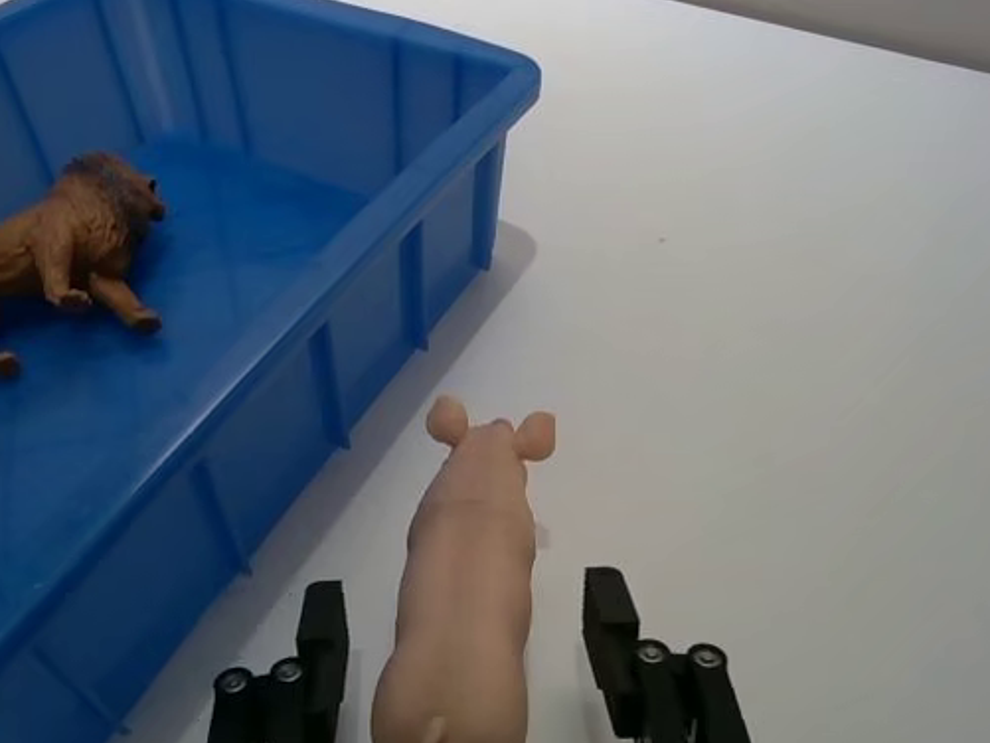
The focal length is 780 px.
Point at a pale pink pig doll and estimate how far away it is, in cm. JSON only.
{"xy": [467, 579], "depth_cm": 15.3}
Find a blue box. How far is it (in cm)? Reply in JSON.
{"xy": [406, 50], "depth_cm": 26.1}
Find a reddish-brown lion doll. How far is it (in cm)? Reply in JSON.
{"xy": [10, 277], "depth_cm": 24.6}
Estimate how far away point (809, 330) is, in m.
0.279
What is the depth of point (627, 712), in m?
0.144
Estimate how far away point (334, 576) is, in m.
0.212
